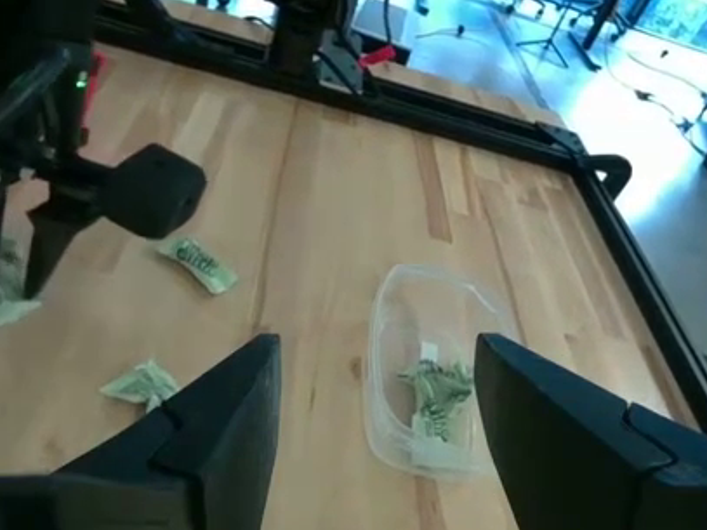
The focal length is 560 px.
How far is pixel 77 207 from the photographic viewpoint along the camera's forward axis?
30.4 centimetres

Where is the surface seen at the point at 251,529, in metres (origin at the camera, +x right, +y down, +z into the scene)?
(-0.015, 0.039, 0.083)

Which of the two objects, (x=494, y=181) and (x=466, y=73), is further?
(x=466, y=73)

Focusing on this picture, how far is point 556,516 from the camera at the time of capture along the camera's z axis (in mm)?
78

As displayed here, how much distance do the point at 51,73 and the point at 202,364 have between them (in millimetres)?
181

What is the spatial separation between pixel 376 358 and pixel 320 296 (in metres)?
0.07

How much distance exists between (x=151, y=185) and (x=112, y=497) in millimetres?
249

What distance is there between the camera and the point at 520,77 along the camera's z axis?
3567 millimetres

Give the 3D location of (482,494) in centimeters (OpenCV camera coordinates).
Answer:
(7.6, 13.6, 33.7)

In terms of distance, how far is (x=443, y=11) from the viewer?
4.10 m

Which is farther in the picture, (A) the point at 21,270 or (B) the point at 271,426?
(A) the point at 21,270

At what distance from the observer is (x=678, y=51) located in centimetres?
433.7

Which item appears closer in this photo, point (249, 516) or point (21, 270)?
point (249, 516)

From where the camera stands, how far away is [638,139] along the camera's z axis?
338.5cm

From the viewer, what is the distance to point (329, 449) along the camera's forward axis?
0.33 m

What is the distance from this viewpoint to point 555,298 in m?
0.50

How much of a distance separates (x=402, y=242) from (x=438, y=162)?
163mm
